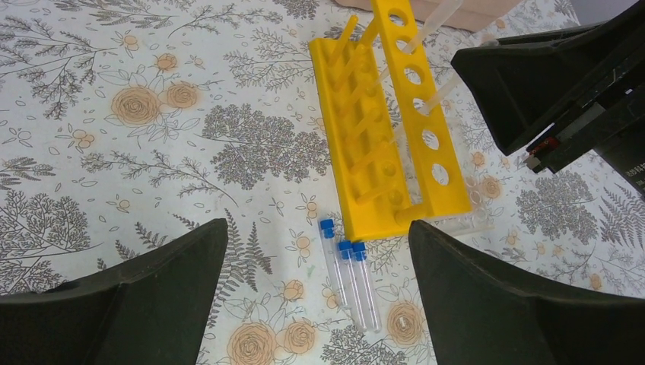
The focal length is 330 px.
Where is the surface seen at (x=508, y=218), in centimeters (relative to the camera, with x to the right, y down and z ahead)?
(22.8, 4.0, 40.2)

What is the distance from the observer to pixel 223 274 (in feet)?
0.914

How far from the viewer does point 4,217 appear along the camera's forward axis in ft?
0.792

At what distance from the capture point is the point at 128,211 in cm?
26.9

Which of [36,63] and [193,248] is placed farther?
[36,63]

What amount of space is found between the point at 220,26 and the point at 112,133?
16.1 centimetres

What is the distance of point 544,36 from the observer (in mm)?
198

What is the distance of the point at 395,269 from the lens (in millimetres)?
332

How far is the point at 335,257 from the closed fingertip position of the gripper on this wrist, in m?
0.172

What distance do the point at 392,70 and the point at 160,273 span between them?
0.866ft

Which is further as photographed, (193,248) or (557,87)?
(557,87)

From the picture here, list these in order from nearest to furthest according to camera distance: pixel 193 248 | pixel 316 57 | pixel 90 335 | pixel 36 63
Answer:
pixel 90 335 → pixel 193 248 → pixel 36 63 → pixel 316 57

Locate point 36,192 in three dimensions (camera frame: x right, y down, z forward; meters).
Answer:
(-0.225, 0.005, 0.252)

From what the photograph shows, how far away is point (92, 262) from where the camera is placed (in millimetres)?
251

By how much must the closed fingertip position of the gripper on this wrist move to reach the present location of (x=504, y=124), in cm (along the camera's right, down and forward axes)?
(11.5, -5.7, 5.5)

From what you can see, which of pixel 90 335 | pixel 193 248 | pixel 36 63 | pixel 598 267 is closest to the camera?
pixel 90 335

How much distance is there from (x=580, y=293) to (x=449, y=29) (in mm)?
494

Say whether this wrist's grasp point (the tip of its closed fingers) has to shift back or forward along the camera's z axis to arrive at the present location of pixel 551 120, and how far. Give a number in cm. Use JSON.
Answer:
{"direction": "forward", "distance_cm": 2.4}

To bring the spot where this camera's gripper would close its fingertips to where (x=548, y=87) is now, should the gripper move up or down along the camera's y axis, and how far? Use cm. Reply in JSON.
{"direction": "up", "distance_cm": 7.2}

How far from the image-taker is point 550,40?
6.92 inches

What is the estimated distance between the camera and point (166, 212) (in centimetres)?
27.9

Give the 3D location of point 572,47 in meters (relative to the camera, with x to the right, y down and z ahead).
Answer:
(0.119, -0.066, 0.155)

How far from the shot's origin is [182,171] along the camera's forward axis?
293 millimetres

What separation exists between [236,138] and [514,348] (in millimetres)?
291

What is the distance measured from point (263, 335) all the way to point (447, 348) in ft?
0.673

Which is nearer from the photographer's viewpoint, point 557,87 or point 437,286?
point 437,286

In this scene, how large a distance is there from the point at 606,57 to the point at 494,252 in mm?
282
